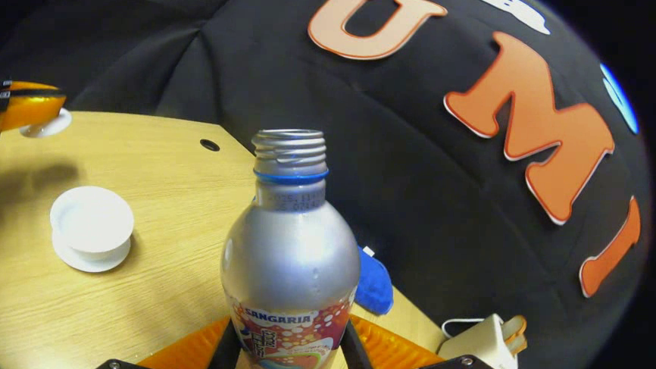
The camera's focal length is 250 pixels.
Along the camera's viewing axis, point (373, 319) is 34.3 cm out.
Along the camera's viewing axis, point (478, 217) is 35.2 cm out.
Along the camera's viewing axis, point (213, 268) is 24.4 cm out.
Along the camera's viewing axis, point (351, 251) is 9.3 cm out.
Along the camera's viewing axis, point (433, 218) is 39.2 cm out.
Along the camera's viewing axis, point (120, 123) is 35.8 cm out.
